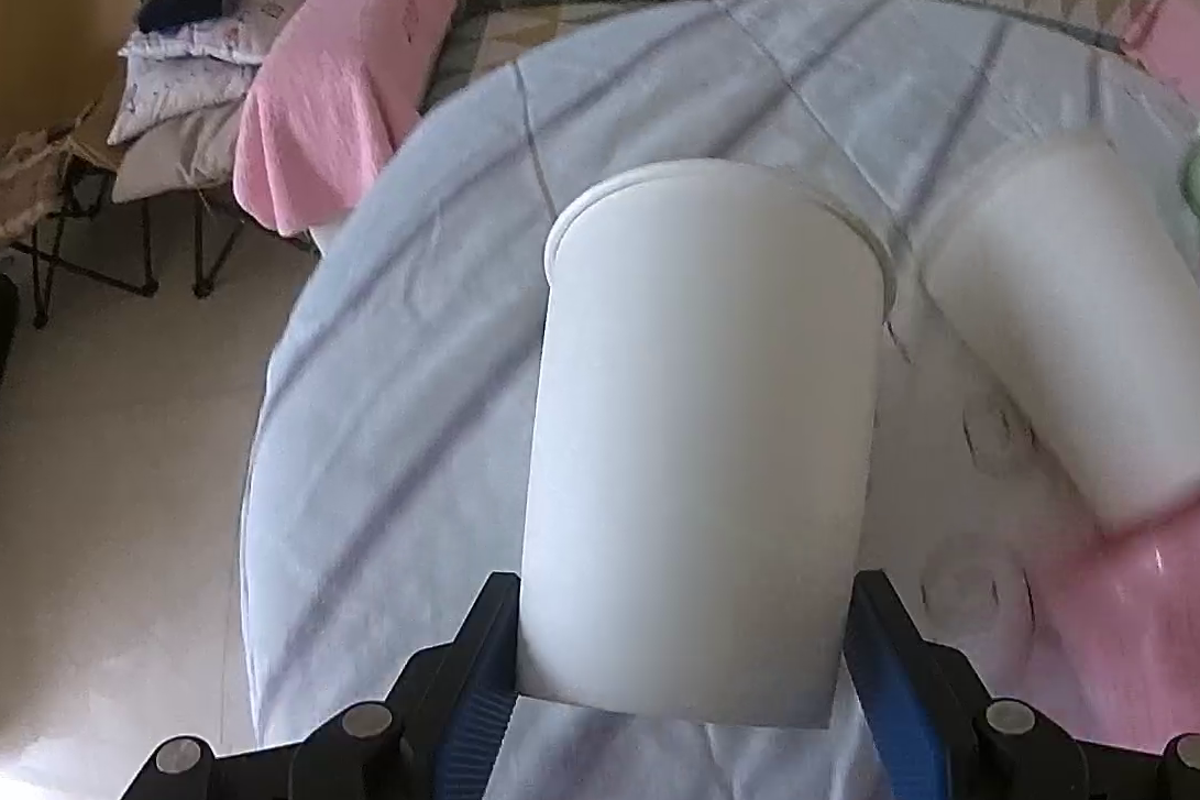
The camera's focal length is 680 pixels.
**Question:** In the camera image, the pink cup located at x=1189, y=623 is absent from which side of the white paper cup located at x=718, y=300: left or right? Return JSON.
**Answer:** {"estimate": "left"}

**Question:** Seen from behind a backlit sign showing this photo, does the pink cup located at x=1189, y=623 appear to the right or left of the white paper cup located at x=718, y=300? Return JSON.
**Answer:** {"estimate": "left"}

